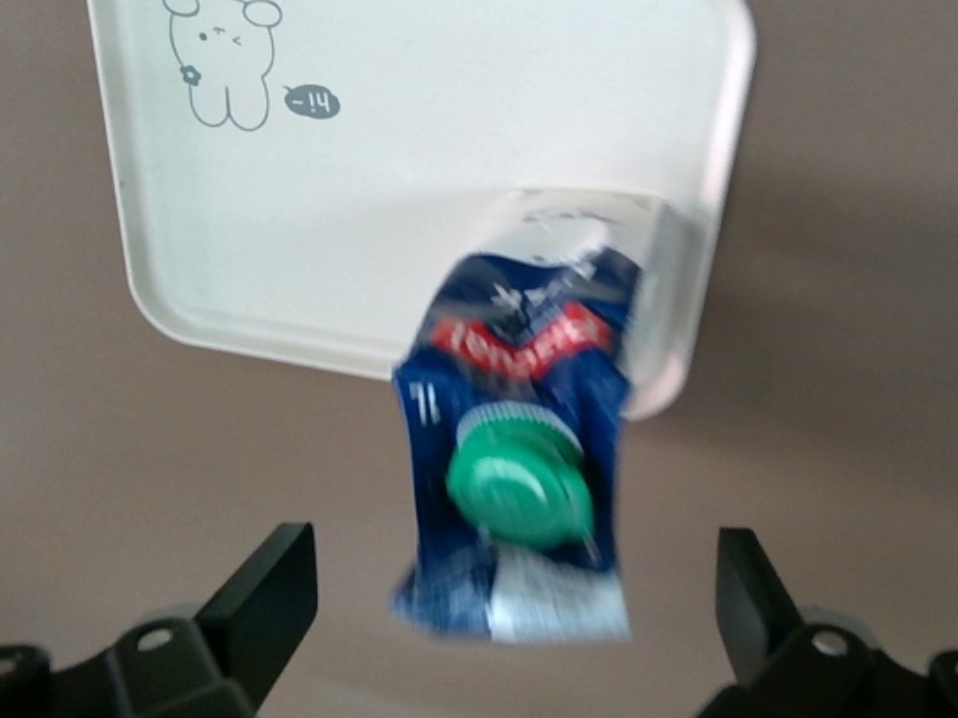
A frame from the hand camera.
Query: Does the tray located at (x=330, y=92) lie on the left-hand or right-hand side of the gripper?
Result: left
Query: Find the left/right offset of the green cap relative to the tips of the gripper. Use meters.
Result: 0.001 meters to the left
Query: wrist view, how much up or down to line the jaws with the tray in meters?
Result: 0.139 meters up
